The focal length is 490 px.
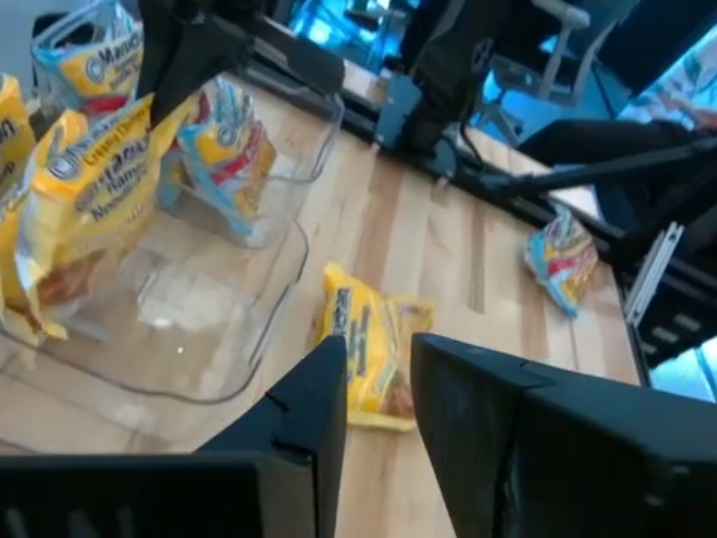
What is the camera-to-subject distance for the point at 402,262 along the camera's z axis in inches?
22.48

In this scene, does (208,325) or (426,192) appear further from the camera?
(426,192)

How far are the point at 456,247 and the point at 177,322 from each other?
37.1 cm

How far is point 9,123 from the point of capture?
319mm

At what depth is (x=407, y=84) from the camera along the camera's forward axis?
703 millimetres

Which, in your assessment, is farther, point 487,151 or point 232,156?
point 487,151

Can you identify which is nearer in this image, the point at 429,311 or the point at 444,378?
the point at 444,378

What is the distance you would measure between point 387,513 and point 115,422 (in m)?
0.219

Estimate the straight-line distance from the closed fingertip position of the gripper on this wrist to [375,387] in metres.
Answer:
0.309

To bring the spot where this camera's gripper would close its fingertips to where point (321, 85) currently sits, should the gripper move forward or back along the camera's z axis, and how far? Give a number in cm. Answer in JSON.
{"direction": "forward", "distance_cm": 16.9}

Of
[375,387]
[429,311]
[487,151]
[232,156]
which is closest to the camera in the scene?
[375,387]

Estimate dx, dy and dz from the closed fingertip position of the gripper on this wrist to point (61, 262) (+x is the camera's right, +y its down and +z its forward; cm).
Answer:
(-18.1, -2.4, 16.8)

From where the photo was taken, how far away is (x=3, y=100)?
315 millimetres

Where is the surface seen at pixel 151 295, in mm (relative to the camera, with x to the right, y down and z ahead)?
(-178, 22, 407)

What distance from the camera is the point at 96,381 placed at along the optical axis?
0.344m

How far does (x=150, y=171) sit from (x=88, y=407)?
173 millimetres

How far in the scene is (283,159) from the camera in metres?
0.593

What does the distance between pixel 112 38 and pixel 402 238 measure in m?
0.369

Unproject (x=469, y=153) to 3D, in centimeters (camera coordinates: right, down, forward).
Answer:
(17.0, -17.7, 75.3)

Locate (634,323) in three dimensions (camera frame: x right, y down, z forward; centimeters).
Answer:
(39.1, 7.8, 70.3)

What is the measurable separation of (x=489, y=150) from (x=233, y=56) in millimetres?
624

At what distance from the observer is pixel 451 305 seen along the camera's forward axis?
22.14 inches

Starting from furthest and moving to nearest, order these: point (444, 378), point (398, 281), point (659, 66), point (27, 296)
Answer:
point (659, 66) > point (398, 281) > point (27, 296) > point (444, 378)

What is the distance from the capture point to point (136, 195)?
12.65 inches

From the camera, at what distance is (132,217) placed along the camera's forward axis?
13.02 inches

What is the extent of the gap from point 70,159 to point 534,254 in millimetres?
546

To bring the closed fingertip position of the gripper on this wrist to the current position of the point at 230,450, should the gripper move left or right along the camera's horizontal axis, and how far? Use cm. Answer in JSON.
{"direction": "left", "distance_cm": 1.9}
